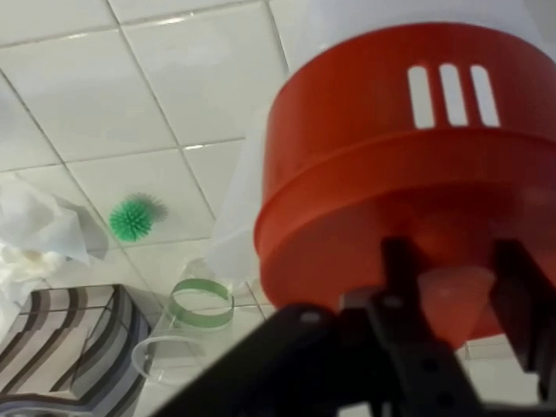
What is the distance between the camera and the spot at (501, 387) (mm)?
643 millimetres.
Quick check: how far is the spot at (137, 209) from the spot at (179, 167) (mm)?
60 millimetres.
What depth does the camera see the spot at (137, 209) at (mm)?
547 millimetres.
